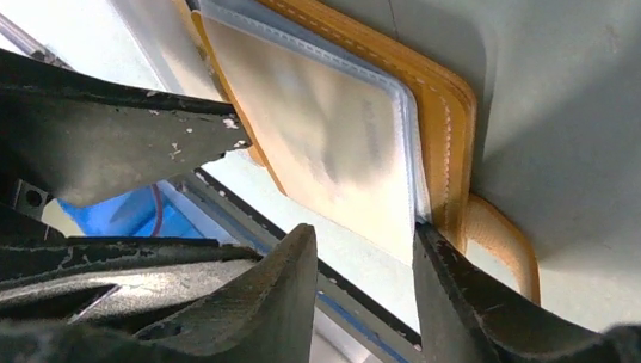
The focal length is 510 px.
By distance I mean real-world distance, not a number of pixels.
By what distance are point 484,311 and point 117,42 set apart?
24.3 centimetres

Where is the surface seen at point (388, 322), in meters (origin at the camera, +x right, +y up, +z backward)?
(0.040, -0.082, -0.299)

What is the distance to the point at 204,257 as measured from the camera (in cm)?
12.4

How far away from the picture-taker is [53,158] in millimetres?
160

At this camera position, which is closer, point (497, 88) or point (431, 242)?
point (497, 88)

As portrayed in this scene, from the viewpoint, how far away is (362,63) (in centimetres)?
9.9

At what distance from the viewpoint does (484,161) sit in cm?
10.4

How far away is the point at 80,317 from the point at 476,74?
0.111m

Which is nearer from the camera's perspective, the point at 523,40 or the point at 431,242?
the point at 523,40

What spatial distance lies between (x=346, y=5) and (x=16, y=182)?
0.132 metres

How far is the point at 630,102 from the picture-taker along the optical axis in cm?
6.6

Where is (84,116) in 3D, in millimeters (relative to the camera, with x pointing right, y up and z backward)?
(-64, 18, -146)

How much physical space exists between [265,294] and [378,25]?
0.054m

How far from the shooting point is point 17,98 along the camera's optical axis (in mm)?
139

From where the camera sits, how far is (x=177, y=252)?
0.405ft

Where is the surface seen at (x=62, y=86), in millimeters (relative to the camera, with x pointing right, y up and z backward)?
(-68, 25, -141)

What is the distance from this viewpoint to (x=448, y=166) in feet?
0.353

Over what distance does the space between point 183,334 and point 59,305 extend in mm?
67

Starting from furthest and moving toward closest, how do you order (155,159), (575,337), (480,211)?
(155,159) → (480,211) → (575,337)

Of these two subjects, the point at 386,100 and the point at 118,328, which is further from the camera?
the point at 118,328

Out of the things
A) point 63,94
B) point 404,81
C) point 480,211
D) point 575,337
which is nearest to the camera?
point 575,337

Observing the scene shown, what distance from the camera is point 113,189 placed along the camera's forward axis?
0.579ft

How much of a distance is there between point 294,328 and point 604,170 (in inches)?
2.46
